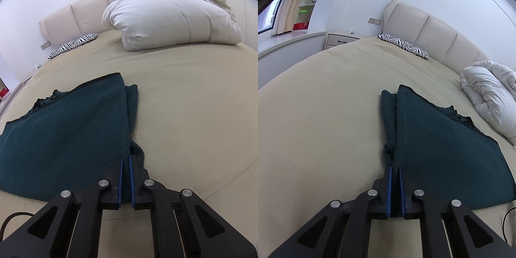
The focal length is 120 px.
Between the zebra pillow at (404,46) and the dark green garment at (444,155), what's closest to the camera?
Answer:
dark green garment
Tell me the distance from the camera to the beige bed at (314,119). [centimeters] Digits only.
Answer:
15.3
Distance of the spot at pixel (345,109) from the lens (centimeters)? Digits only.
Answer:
18.6
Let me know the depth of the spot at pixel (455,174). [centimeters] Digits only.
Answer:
15.8
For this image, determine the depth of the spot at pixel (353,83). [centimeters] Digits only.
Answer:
24.7
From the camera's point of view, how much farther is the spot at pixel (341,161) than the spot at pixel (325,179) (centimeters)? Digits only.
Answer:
2.2
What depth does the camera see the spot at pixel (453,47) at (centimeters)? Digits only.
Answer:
116.9
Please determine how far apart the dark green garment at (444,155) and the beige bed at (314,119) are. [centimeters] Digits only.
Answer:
20.1
